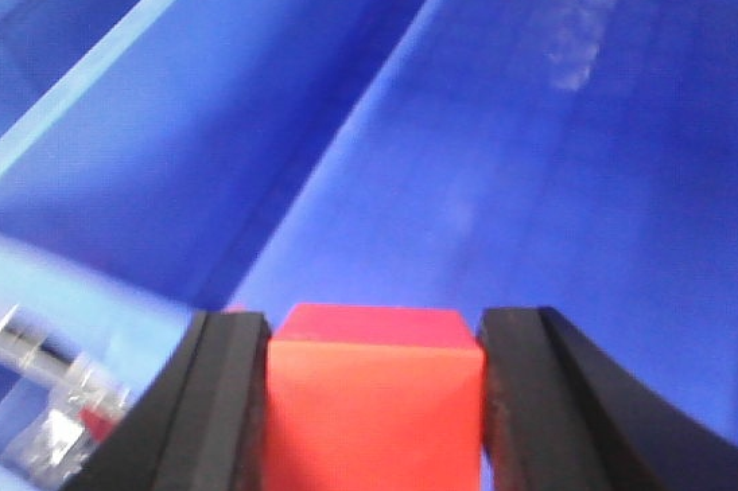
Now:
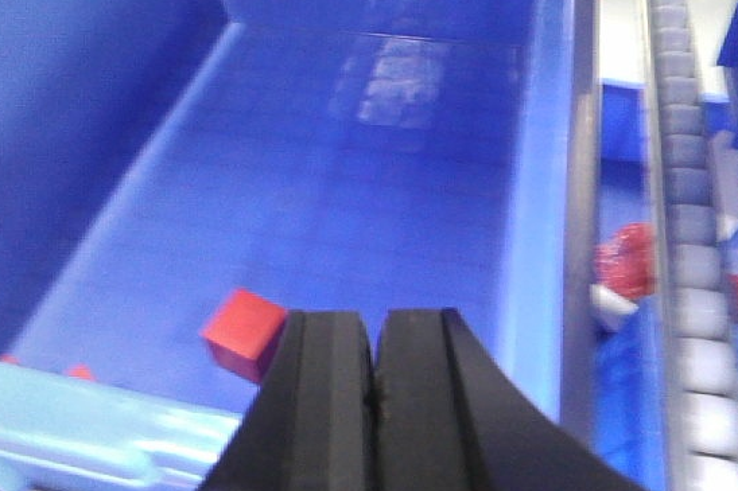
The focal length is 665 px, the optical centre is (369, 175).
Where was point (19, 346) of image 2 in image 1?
[239, 292]
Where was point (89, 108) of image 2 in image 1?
[311, 57]
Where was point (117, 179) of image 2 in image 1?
[330, 132]
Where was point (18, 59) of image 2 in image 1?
[258, 7]
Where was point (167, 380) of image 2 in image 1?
hidden
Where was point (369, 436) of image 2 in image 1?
on the gripper
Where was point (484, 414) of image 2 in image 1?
on the gripper
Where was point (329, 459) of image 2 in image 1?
on the gripper
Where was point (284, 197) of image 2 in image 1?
[502, 169]
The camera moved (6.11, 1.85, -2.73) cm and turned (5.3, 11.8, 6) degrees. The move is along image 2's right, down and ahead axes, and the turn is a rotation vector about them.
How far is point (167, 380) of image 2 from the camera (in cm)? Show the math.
In image 1: hidden, so can't triangulate
Estimated depth ≈ 39.7 cm
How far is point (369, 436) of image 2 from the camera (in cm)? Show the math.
In image 1: it moves with the camera, so can't triangulate
Estimated depth ≈ 8.4 cm
